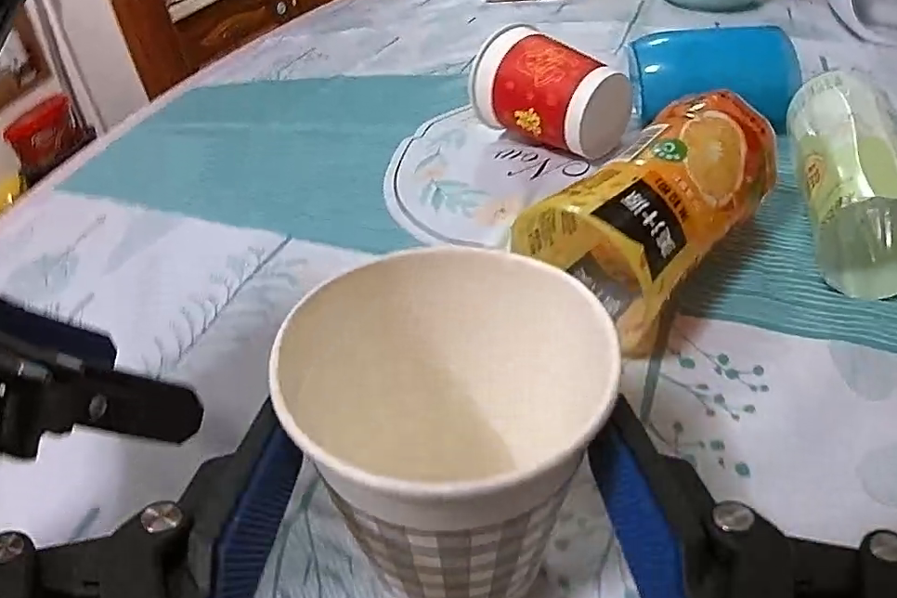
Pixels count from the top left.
The checkered cup near (445, 385) and the red paper cup near (533, 87) sit about 8 in from each other.
Between the red paper cup near (533, 87) and the checkered cup near (445, 385), the more distant from the lens is the red paper cup.
